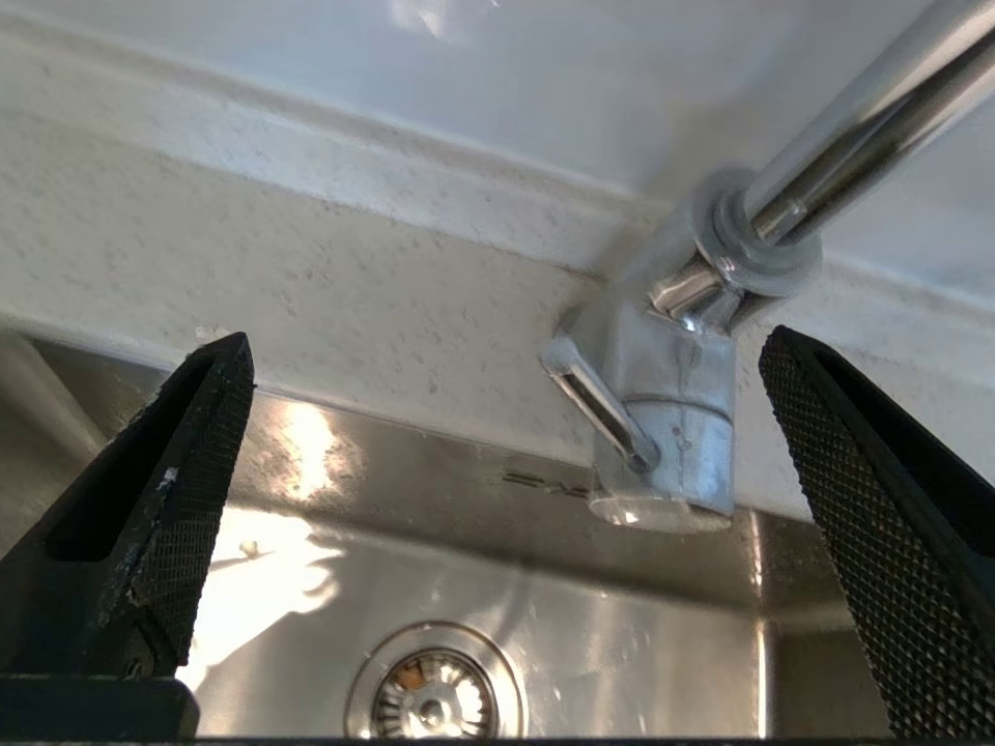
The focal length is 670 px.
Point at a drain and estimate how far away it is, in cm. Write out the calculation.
Location: (435, 682)
Opposite edges: (356, 680), (514, 680)
Apparent size = 514 - 356 = 158 px
Real size ~ 10.6 cm
Depth = focal length * real size / apparent size = 670 * 10.6 / 158 = 44.9 cm
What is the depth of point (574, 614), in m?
0.479
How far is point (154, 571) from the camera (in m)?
0.080
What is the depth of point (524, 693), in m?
0.449
